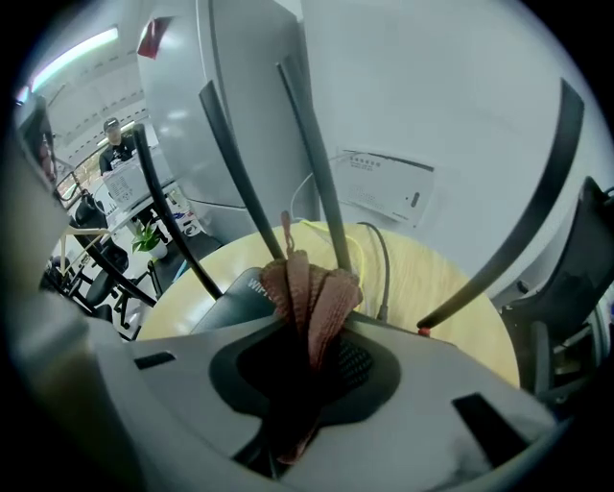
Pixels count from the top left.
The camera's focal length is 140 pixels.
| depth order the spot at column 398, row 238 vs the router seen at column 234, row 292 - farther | spot at column 398, row 238 |
